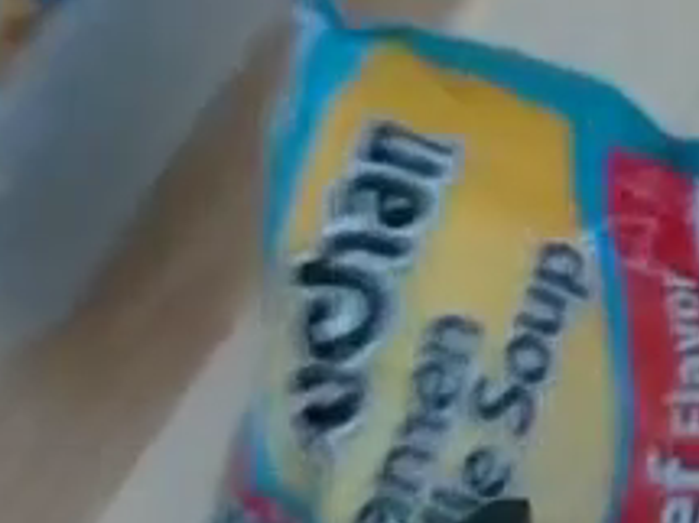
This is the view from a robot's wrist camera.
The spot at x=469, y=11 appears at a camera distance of 20 centimeters.
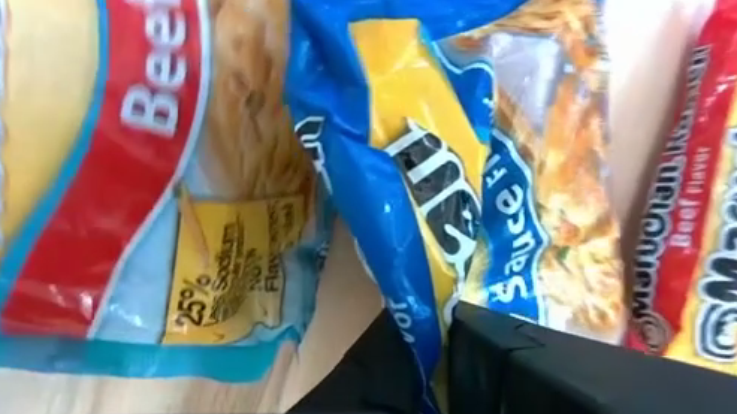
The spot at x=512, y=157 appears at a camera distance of 11 centimeters.
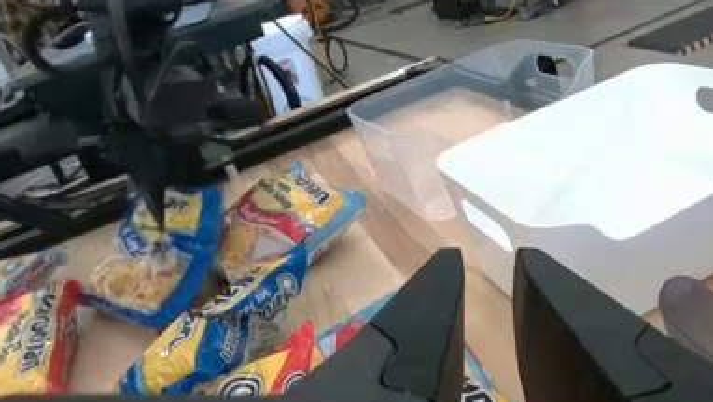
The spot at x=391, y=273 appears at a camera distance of 44 centimeters.
